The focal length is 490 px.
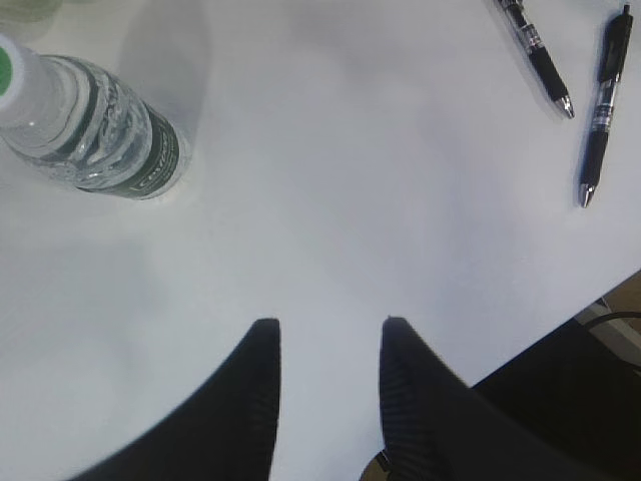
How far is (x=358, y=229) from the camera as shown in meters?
0.355

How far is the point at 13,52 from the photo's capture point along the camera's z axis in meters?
0.179

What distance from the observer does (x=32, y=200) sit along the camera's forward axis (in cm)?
35.1

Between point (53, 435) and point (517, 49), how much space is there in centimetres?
42.8

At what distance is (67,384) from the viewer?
34.9cm

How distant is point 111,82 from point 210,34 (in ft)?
0.450

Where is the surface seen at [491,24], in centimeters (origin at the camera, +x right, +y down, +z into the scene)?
(12.3, -14.4, 36.0)

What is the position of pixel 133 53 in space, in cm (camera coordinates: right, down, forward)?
(-13.4, -12.1, 35.4)

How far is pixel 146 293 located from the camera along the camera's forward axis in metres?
0.351

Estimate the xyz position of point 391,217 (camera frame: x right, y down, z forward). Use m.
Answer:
(0.050, -0.004, 0.356)

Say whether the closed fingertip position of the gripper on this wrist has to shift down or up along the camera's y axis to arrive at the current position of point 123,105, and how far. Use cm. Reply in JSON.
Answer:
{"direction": "up", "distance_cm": 8.9}

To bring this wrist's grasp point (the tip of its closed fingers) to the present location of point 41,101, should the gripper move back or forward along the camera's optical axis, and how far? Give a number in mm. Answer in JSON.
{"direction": "forward", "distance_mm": 72}

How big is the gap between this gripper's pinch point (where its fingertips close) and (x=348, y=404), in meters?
0.252

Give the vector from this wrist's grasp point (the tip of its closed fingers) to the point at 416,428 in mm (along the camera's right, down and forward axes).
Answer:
(14, 3, -37)

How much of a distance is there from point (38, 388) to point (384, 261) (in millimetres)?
259

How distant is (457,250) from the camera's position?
0.356 meters

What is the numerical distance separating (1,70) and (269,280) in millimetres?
214

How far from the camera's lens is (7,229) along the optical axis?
0.350 metres

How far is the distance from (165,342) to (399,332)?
0.279 metres

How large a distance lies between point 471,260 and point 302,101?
0.546ft

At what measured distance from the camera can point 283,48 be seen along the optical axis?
357 mm

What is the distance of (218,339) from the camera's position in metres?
0.352
